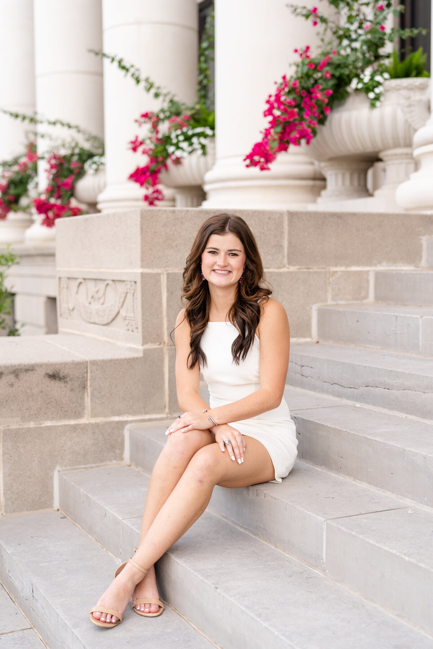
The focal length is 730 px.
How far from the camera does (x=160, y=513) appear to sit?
2633mm

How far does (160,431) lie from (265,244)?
133 cm

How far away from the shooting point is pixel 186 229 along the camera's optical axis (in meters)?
4.22

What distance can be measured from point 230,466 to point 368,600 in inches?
26.7

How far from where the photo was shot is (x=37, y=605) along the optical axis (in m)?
2.93

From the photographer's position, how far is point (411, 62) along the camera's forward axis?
17.4 feet

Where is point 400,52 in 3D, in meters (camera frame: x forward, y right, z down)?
(7.13, 1.80, -2.67)

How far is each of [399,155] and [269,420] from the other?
3209 mm

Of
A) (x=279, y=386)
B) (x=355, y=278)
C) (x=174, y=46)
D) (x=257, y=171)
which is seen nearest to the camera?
(x=279, y=386)

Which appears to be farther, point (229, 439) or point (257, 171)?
point (257, 171)

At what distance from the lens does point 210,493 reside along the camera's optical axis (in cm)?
265

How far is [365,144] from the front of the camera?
535 centimetres

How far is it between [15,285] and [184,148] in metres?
4.82

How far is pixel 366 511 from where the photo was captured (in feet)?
8.50

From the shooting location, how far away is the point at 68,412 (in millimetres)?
4031

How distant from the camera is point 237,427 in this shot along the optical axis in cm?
296

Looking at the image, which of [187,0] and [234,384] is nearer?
[234,384]

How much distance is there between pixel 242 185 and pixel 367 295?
1.47 metres

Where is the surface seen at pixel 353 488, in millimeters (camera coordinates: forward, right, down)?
(2877, 543, 649)

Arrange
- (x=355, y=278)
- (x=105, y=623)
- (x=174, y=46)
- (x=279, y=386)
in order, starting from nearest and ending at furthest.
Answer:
(x=105, y=623) < (x=279, y=386) < (x=355, y=278) < (x=174, y=46)

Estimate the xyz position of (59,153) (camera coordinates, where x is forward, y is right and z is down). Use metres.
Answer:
(9.73, -2.10, -2.29)

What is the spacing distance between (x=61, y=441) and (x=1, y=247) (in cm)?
864

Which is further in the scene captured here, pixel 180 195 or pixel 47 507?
pixel 180 195
